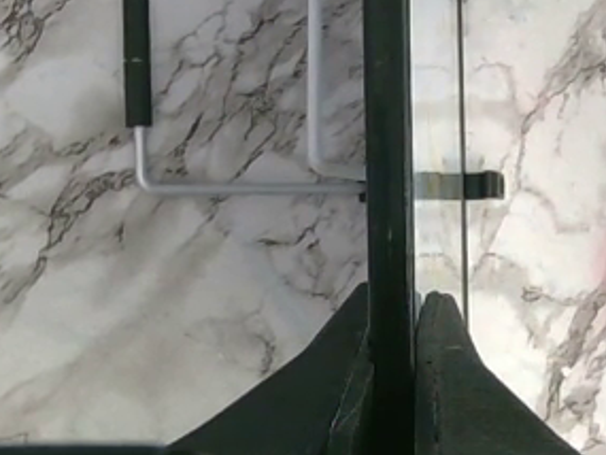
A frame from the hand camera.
Q1. In terms of distance to the camera, which is greater: point (481, 313) or point (13, 43)?
A1. point (481, 313)

Q2. Depth of point (320, 107) from the viewer?
A2. ~37.9 centimetres

Q3. By what amount is point (356, 277) deeper than point (434, 439)?
A3. ~31.0 centimetres

Q4. Is point (570, 43) further back in the scene than point (98, 113)? Yes or no?
A4. yes

